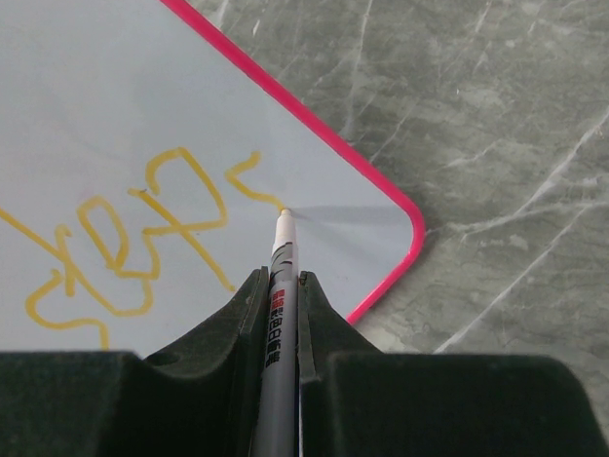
### Say the depth of point [516, 73]. (Unit: inches)
8.3

### Estimate the distance that separates point [442, 163] and point [294, 168]. (Unit: inches)
3.7

### Tell me the distance from the viewpoint to point [105, 116]. (Unit: inches)
5.9

### How far away does point [122, 250] sit from the point where this was shot (inches)?
7.2

### Please report the distance between the lens and point [441, 220]. (Unit: inches)
8.7

### Using depth, how far is point [105, 116] from point [441, 220] (inches)?
6.4

### In this picture, how far from the camera is point [603, 393] (inches)?
7.3

